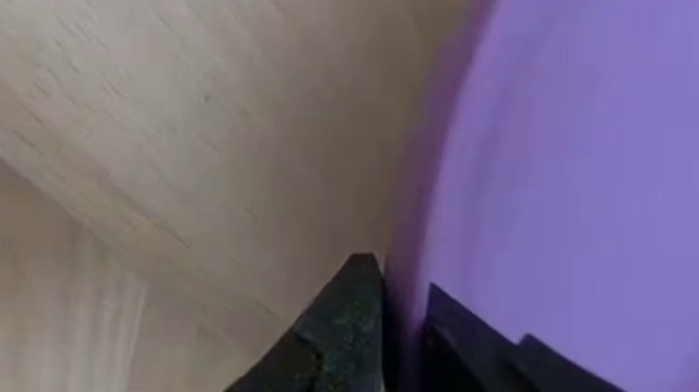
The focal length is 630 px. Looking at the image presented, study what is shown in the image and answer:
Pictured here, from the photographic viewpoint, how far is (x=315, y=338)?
7.5 cm

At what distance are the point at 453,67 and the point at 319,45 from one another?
0.139 ft

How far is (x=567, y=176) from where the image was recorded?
13.6 cm

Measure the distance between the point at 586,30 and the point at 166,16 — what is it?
8.0cm

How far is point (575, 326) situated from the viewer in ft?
0.49

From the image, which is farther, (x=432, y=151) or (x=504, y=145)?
(x=504, y=145)

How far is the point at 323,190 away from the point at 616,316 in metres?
0.08

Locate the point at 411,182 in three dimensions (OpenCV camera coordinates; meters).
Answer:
(0.009, -0.002, 0.093)

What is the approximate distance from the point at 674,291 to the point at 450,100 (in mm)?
111

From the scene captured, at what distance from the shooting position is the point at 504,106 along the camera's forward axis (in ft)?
0.39

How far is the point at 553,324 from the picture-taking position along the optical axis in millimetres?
144

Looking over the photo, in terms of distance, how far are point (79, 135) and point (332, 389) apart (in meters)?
0.07

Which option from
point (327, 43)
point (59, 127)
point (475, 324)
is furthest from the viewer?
point (327, 43)

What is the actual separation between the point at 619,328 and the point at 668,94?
57 millimetres

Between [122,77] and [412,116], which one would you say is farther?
[412,116]

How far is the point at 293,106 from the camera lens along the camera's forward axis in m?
0.13

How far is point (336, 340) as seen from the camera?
2.95 inches

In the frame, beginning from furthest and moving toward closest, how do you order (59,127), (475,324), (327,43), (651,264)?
(651,264), (327,43), (59,127), (475,324)

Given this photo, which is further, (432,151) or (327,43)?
(327,43)

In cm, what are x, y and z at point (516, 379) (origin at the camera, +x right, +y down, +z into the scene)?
(1.7, 1.9, 6.7)

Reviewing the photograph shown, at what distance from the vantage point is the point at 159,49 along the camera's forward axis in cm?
11.0

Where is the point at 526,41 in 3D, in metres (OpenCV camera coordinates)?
(0.032, -0.028, 0.116)

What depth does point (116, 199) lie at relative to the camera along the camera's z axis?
11.0 centimetres
